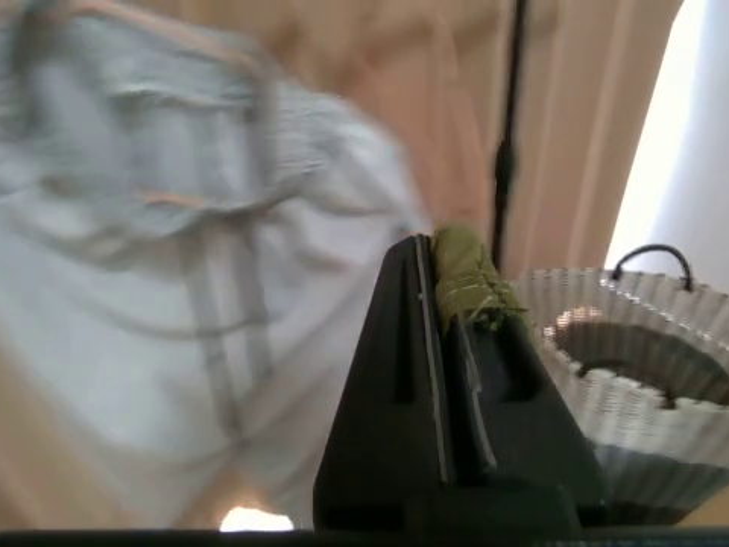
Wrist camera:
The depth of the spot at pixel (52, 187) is 404 mm.
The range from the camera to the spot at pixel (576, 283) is 1033 mm.
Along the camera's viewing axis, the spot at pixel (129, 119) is 383 mm out.
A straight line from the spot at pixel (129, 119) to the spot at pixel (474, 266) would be 355 mm long.
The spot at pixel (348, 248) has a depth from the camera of 351 mm.
